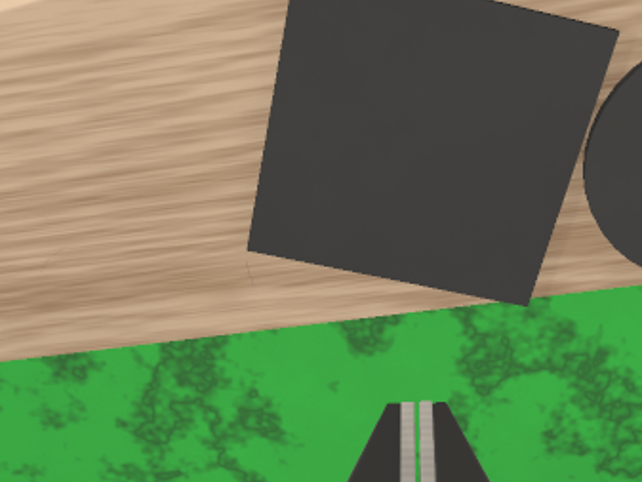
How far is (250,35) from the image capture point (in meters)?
0.255

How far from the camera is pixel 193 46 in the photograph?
0.258m

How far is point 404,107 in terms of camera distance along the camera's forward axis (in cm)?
25.7

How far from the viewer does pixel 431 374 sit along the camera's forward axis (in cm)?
30.6

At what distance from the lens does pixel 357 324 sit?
29.9 centimetres

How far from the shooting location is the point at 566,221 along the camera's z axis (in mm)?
273

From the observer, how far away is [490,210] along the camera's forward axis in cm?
27.0

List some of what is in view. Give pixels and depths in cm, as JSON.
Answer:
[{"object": "tile", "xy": [421, 132], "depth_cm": 26.0}]
